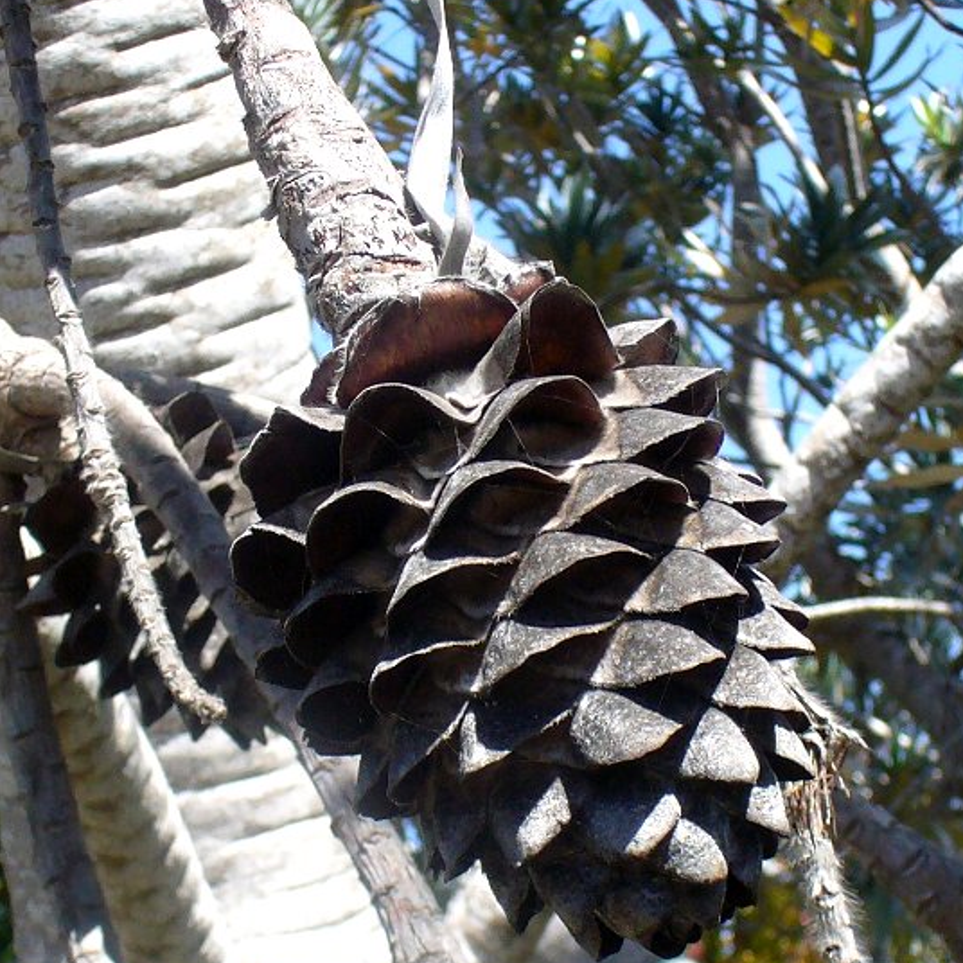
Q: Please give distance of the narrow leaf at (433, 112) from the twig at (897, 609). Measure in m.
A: 0.327 metres
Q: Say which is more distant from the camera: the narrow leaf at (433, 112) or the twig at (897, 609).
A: the twig
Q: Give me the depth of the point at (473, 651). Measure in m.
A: 0.324 metres
